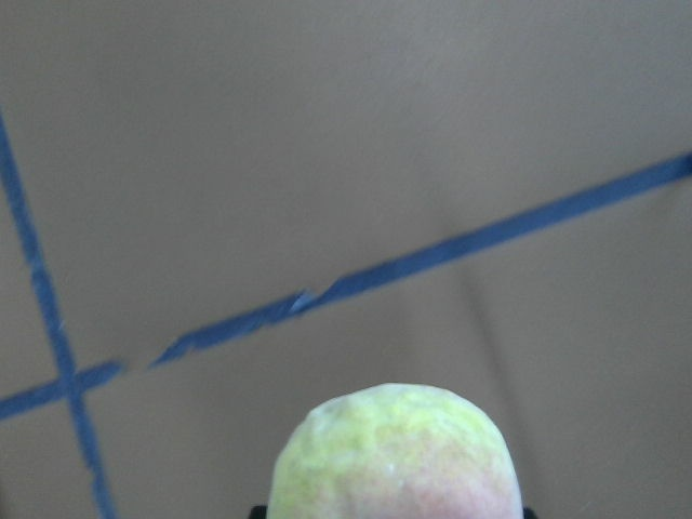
Operator: What depth would a depth sensor at the camera report for the spot at pixel <375, 366>?
A) 23.3 cm
B) 11.8 cm
C) 46.0 cm
D) 6.0 cm
Robot: A)
Operator: Next, the distance between the spot at pixel <648, 71> and the spot at pixel <524, 240>.
A) 5.6 cm
B) 9.4 cm
Robot: B)
Operator: Report the point-to-point distance between the spot at pixel <173, 325> and the spot at pixel <375, 366>.
A) 10.0 cm
B) 18.8 cm
Robot: A)
Operator: How far does the camera sit from the spot at pixel <524, 240>?
A) 22.8 cm
B) 32.6 cm
Robot: A)
Operator: What is the Euclidean distance between the spot at pixel <76, 156> and the spot at pixel <518, 32>?
A) 10.3 cm
B) 22.3 cm
Robot: B)
